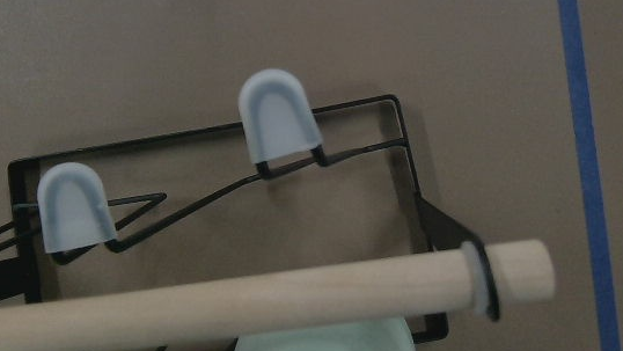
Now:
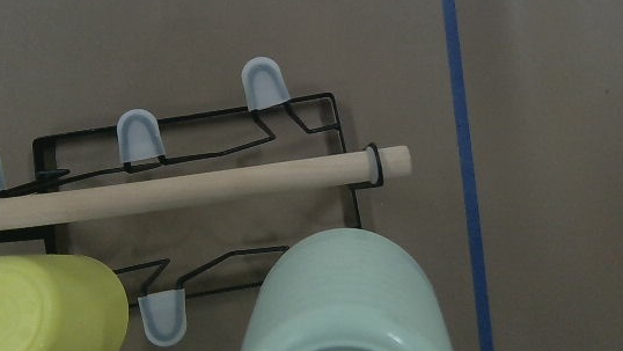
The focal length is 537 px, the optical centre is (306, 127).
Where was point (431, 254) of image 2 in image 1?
[538, 319]
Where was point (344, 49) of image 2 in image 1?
[412, 31]
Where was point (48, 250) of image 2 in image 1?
[30, 302]
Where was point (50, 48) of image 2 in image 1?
[29, 42]
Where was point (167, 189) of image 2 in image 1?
[101, 318]
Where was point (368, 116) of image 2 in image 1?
[447, 125]
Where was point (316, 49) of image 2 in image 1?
[373, 33]
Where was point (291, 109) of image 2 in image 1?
[338, 118]
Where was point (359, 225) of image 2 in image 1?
hidden
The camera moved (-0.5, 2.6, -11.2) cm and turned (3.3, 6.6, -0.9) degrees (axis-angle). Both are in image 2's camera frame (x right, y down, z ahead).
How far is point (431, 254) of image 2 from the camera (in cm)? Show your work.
In image 1: (538, 319)
Lens distortion: small
Corrected for the turn = (538, 319) rotated by (-3.3, -6.6, 0.9) degrees = (469, 349)
Parallax in y = 349 − 254 = 95 px
Pixels from centre = 349 − 127 = 222 px
Depth = (focal length × move down − pixels from centre × move ahead) ÷ parallax = (537 × 2.6 − 222 × (-11.2)) ÷ 95 = (1396.2 − (-2486.4)) ÷ 95 = 3882.6 ÷ 95 = 40.9 cm
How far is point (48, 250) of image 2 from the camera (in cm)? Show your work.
In image 1: (30, 302)
Lens distortion: small
Corrected for the turn = (30, 302) rotated by (-3.3, -6.6, 0.9) degrees = (-64, 346)
Parallax in x = -64 − 48 = -112 px
Pixels from centre = -64 − 306 = -370 px
Depth = (focal length × move right − pixels from centre × move ahead) ÷ parallax = (537 × (-0.5) − (-370) × (-11.2)) ÷ (-112) = (-268.5 − 4144) ÷ (-112) = -4412.5 ÷ (-112) = 39.4 cm
